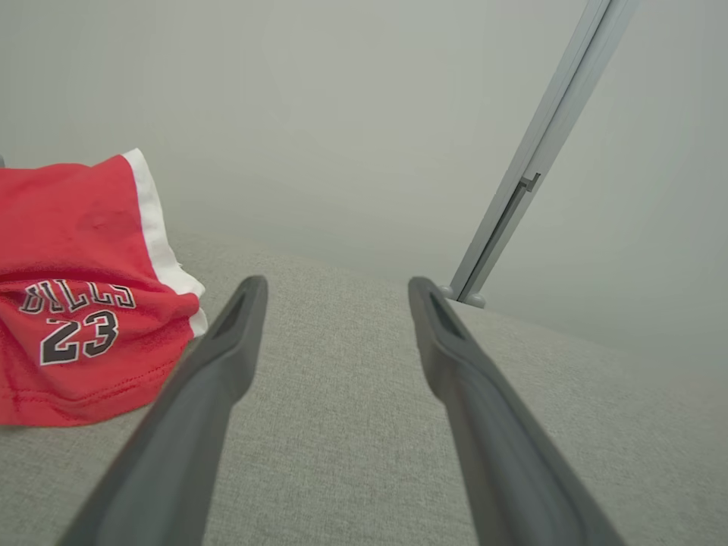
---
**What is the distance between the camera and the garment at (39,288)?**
0.183 m

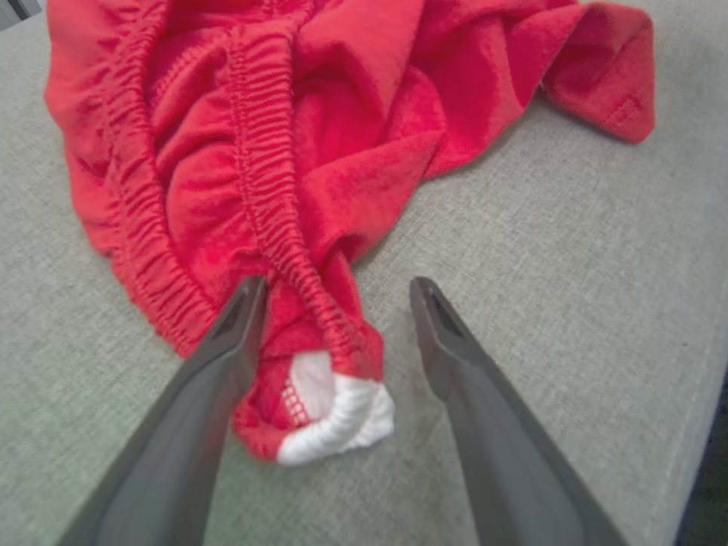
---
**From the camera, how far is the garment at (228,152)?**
0.102 m

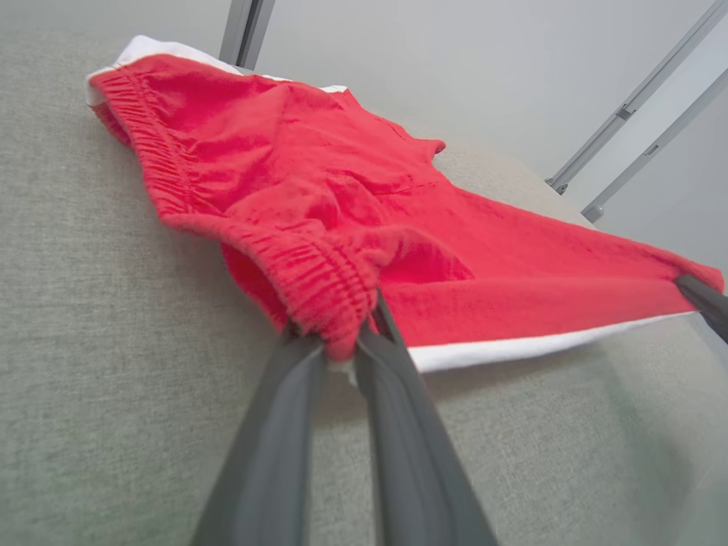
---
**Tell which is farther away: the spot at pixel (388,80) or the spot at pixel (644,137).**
The spot at pixel (644,137)

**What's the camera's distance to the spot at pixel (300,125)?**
0.250 m

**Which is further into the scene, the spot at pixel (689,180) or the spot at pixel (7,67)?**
The spot at pixel (689,180)

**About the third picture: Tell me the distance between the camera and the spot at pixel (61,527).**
0.093 m

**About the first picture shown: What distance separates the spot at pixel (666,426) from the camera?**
0.354 m

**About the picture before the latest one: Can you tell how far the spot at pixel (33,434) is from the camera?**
0.087 m

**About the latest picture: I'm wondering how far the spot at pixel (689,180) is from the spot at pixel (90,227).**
1.448 m

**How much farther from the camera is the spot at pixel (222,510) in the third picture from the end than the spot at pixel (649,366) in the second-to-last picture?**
0.080 m

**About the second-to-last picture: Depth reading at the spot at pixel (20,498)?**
0.081 m

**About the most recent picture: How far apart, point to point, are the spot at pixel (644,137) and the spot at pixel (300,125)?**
1.306 m

